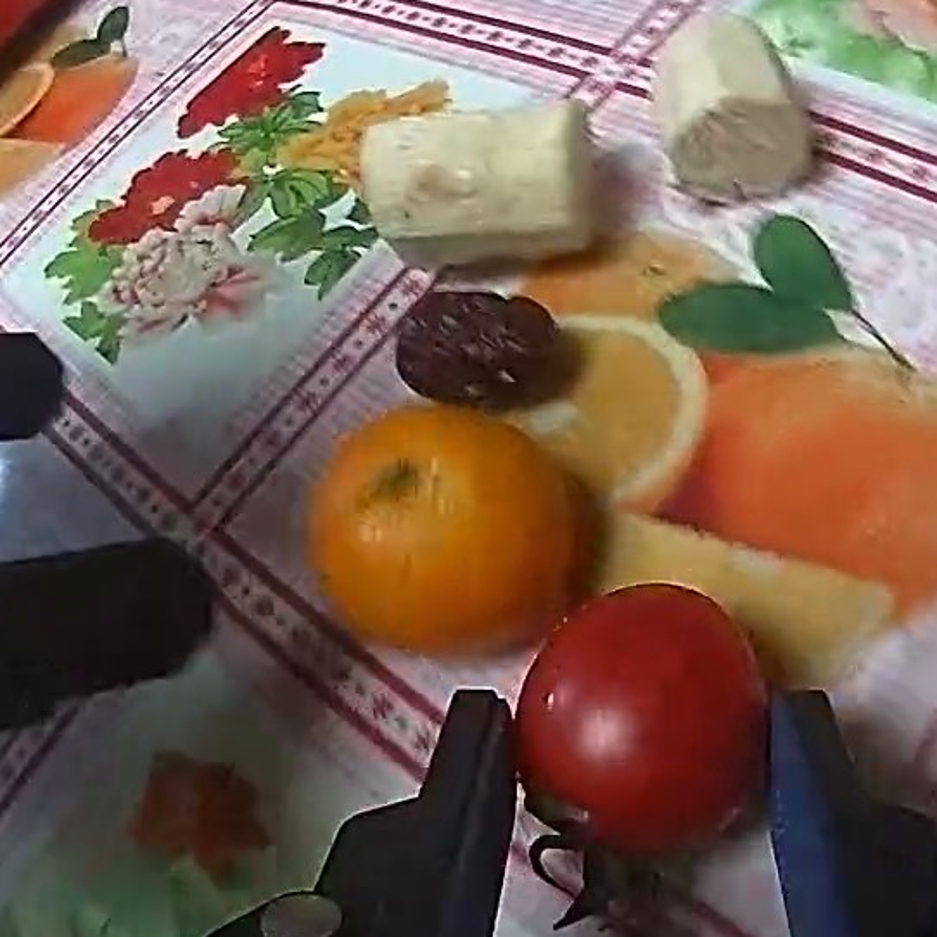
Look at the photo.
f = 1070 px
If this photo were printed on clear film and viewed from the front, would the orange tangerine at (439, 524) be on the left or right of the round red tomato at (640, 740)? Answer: left
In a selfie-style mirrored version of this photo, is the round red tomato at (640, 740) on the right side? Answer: no
